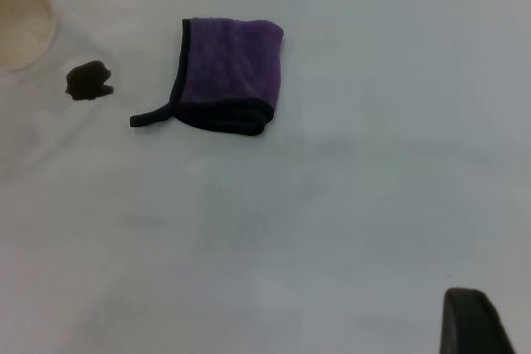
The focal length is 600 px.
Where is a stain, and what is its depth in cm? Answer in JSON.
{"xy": [90, 81], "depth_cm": 58.7}
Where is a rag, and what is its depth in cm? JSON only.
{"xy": [229, 72], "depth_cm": 56.0}
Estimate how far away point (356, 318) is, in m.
0.47
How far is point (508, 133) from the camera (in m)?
0.55
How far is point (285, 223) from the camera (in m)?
0.51
